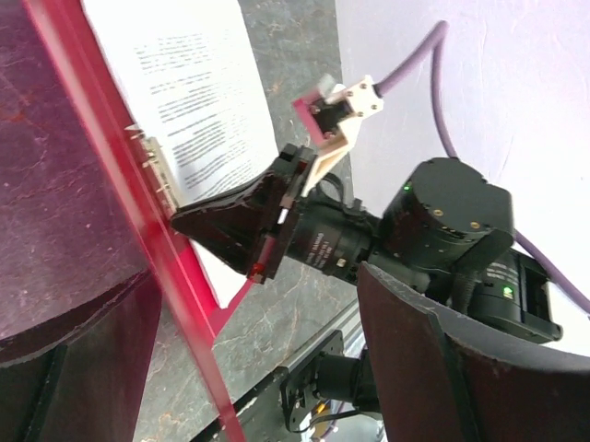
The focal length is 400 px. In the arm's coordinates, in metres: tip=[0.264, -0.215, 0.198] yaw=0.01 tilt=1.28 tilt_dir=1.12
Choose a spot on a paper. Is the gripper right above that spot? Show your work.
Paper: pixel (175, 41)
Where the gripper would land: (14, 278)
Error right in the picture ~ 0.120 m
Error up in the picture ~ 0.226 m
Picture right, in the arm's axes = (cos(yaw), sin(yaw)) = (cos(0.01), sin(0.01)) = (1.000, 0.010)
Picture up, in the arm's axes = (-sin(yaw), cos(yaw)) = (-0.010, 1.000)
Move = error right * picture right + error up * picture up = 0.120 * (1.000, 0.010) + 0.226 * (-0.010, 1.000) = (0.118, 0.227) m
Goal = tip + move = (0.264, -0.215) + (0.118, 0.227) = (0.382, 0.012) m
Distance to move = sqrt(0.118**2 + 0.227**2) = 0.256 m
Lined up (within 0.02 m)? 0.256 >= 0.02, so no
